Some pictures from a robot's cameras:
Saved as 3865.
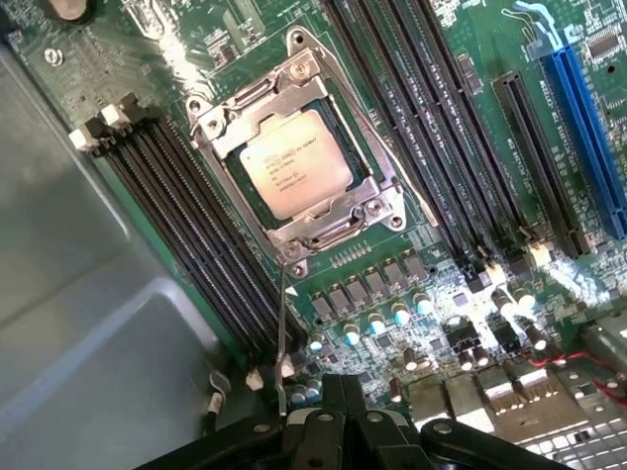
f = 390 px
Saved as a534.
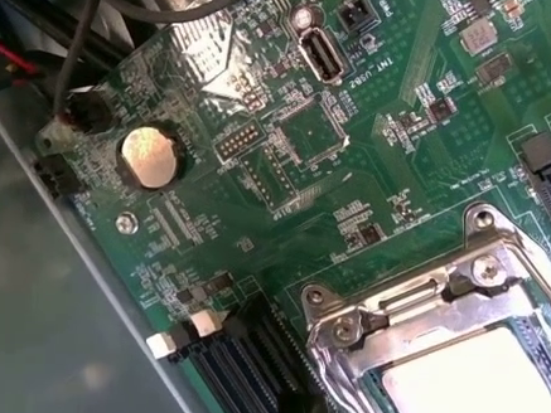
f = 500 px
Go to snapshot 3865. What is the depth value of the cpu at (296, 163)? 179 millimetres.
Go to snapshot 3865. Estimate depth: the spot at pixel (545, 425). Somewhere near 184 millimetres.
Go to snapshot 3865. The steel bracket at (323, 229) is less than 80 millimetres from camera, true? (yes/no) no
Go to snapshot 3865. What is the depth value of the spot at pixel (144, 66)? Maybe 180 millimetres.
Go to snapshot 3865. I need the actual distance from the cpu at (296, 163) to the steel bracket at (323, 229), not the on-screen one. Straight line: 34 millimetres.
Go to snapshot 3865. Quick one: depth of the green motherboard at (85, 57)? Approximately 181 millimetres.
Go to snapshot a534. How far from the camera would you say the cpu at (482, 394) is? 146 millimetres.
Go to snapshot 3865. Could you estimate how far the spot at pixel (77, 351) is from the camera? That's 146 millimetres.
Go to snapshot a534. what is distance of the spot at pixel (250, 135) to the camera 154 millimetres from the camera.
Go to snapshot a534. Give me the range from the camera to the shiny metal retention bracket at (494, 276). Around 138 millimetres.
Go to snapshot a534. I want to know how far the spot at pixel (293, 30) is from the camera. That's 141 millimetres.
